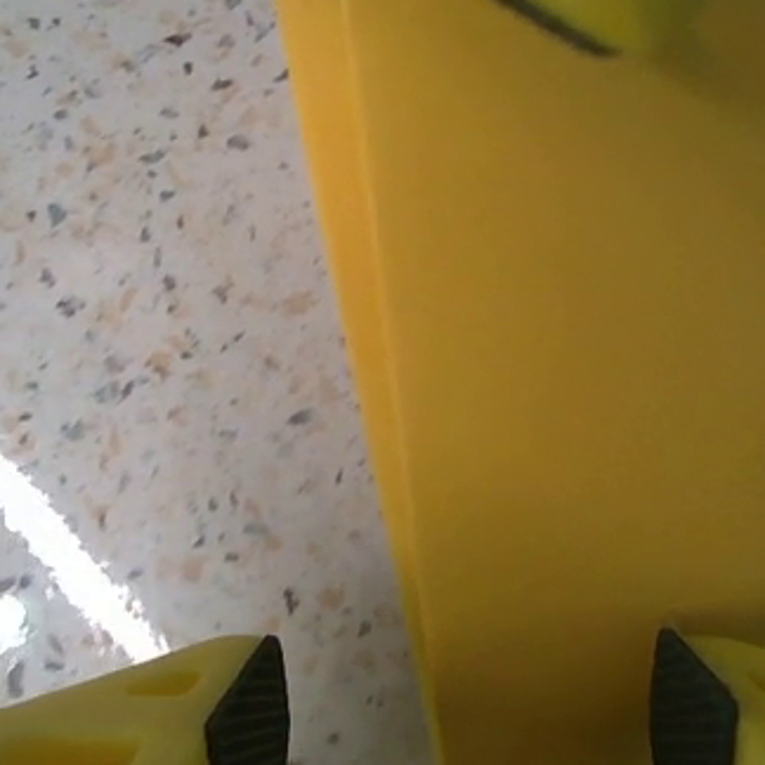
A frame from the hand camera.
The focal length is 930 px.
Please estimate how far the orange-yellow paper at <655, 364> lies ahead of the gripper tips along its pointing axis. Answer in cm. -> 2.2 centimetres
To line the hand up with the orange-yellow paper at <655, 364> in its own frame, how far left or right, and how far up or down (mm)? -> 20 millimetres to the right, then 25 millimetres up
